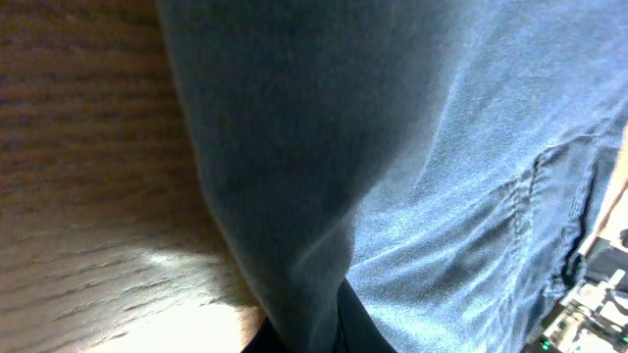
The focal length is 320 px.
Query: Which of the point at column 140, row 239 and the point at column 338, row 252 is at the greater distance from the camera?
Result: the point at column 338, row 252
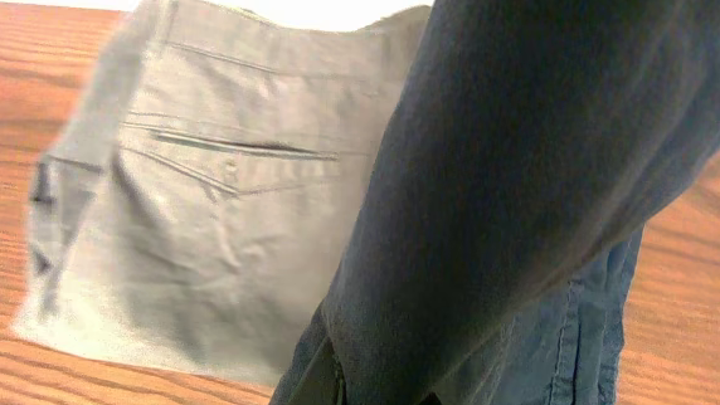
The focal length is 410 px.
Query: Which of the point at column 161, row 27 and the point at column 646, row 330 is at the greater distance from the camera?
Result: the point at column 161, row 27
